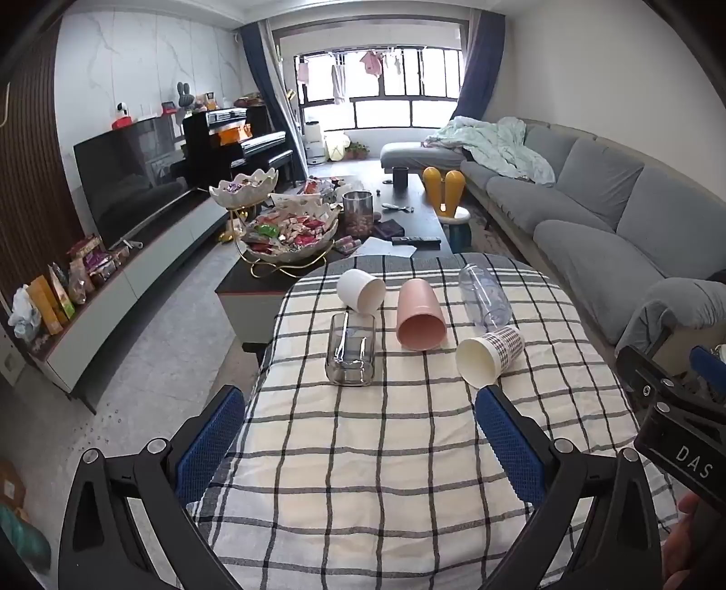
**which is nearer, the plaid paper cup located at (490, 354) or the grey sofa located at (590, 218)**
The plaid paper cup.

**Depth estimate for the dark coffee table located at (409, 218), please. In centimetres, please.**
104.4 cm.

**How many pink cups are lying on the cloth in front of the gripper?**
One

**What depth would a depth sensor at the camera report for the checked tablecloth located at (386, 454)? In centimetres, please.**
29.9 cm.

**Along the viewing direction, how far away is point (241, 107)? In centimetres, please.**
236.7 cm.

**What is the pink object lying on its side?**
A pink cup

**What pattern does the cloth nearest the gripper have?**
It has a grid of dark lines on a pale cream background.

